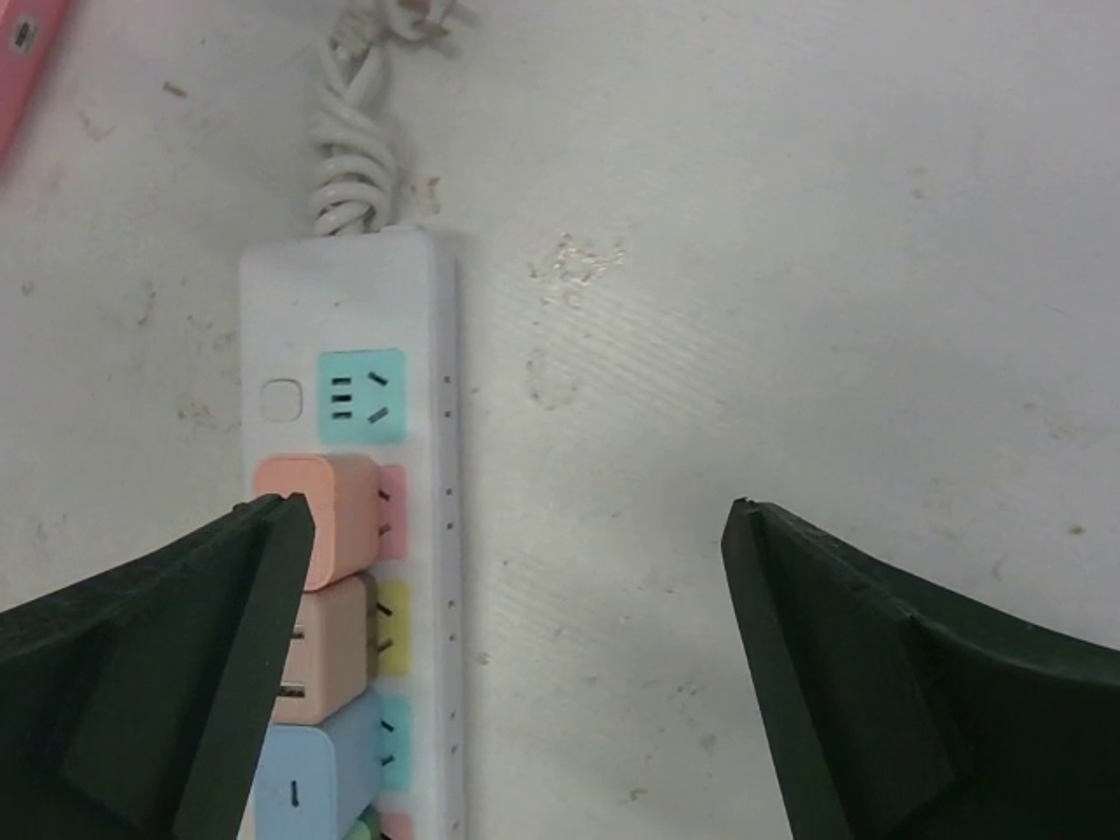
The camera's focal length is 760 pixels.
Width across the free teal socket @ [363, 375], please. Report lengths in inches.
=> 1.3 in
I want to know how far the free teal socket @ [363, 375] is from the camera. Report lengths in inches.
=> 11.0 in
